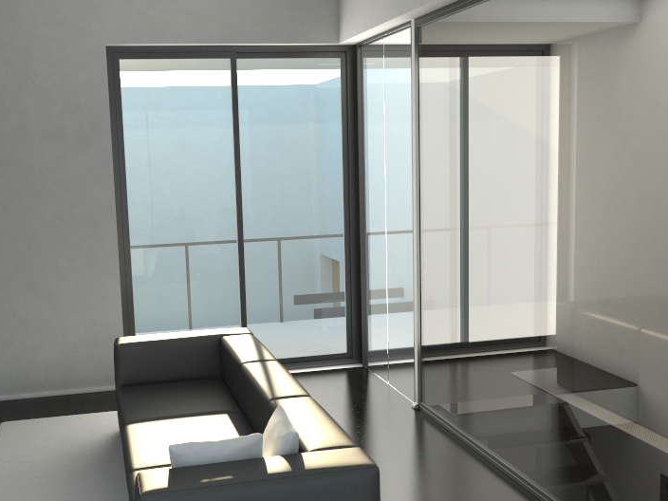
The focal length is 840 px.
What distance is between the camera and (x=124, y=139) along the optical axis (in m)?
6.57

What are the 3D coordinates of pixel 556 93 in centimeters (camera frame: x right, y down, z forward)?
(106, -75, 411)

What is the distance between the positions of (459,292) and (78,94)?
3.27m

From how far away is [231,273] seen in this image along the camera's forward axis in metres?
6.93

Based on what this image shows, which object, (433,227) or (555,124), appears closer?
(555,124)

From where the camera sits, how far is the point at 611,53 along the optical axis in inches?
145

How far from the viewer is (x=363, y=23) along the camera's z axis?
6255mm

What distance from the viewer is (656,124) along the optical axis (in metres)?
3.43

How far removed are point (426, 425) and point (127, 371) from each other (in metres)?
2.02

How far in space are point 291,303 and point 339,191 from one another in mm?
1029

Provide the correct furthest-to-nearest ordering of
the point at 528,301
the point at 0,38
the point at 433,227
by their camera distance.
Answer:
the point at 0,38 > the point at 433,227 > the point at 528,301

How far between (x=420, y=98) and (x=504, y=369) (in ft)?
6.45

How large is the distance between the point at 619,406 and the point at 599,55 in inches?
60.5

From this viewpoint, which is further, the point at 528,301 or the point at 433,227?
the point at 433,227

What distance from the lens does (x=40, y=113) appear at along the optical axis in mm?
6276

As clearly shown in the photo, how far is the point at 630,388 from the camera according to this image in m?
3.67

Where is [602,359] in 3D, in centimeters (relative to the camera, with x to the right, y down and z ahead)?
(120, 49, 386)

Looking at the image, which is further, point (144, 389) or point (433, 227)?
point (433, 227)

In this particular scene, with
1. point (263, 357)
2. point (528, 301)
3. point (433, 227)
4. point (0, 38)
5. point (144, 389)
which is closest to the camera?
point (528, 301)

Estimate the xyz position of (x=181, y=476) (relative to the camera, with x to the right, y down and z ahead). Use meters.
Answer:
(-0.57, 0.84, 3.08)

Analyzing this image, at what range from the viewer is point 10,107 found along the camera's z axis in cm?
621

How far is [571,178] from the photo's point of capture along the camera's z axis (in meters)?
4.02

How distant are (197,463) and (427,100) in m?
3.20
